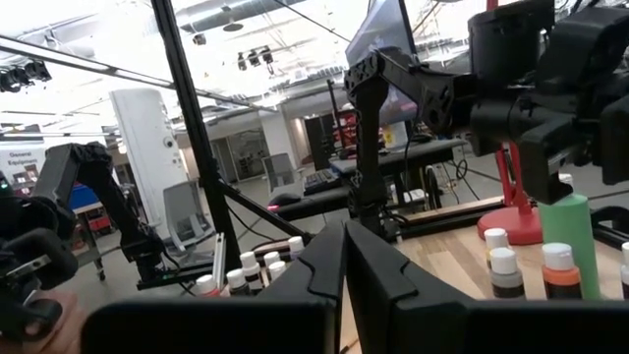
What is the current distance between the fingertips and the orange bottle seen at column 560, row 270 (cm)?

That's about 36.2 cm.

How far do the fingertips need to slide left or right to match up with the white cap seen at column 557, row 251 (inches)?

About 10.1 in right.

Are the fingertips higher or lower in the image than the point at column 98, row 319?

In the image, the fingertips appear higher than the point at column 98, row 319.

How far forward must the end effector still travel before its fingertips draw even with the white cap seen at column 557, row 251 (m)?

About 0.204 m along the axis.

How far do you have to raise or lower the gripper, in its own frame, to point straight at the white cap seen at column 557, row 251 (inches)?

It's 5.6 in down in the gripper's frame.

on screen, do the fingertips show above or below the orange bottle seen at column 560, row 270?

In the frame, the fingertips are above the orange bottle seen at column 560, row 270.

